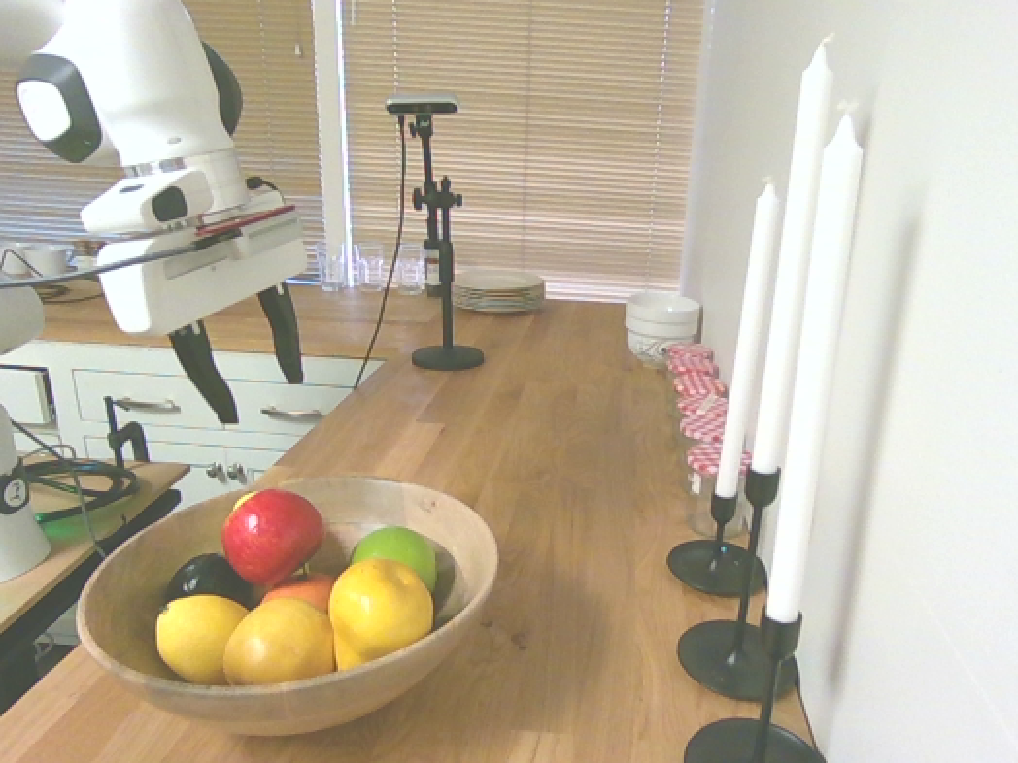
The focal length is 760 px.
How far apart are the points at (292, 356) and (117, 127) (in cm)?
23.9
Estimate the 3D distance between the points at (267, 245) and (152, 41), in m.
0.184
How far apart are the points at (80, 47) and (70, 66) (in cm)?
2.0
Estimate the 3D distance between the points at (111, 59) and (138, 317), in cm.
18.9
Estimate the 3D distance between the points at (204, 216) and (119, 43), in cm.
13.3
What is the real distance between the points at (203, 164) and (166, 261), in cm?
8.2
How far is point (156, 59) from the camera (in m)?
0.566
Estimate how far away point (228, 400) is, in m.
0.659
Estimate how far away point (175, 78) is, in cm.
57.6
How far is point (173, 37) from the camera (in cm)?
57.3
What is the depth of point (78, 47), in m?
0.573
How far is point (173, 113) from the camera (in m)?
0.582
